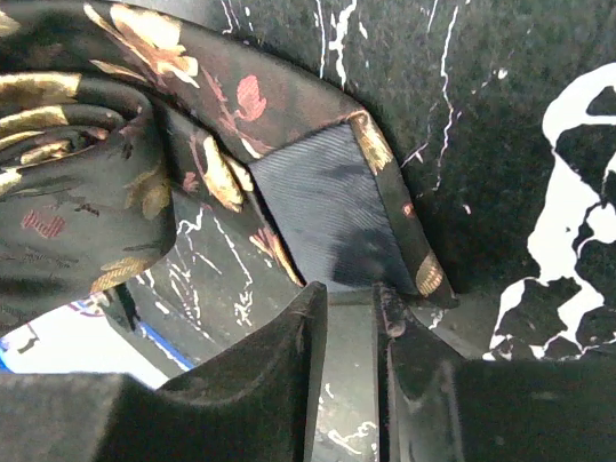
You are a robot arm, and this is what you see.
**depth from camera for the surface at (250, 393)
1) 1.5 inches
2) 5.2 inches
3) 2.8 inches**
3)

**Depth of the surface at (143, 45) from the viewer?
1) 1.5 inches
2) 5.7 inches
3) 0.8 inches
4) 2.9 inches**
2)

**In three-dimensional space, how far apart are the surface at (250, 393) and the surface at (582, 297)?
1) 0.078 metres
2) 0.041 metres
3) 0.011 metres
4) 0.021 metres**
1)

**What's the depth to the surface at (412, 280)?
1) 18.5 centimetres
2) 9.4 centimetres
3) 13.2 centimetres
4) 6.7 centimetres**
3)

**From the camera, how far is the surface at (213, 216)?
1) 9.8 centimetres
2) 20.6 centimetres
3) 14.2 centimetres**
2)

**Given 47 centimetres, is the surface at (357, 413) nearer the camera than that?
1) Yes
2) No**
1)

